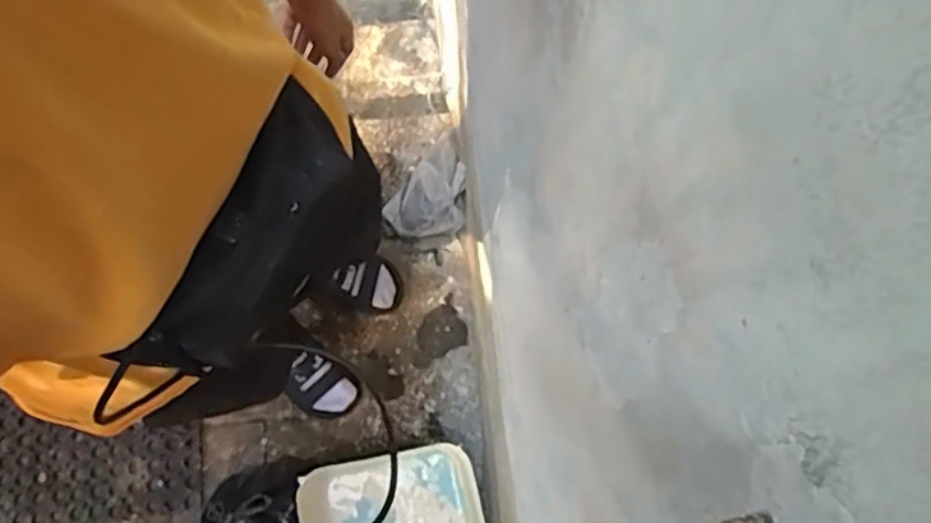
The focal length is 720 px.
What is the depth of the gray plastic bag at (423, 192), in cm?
148.7
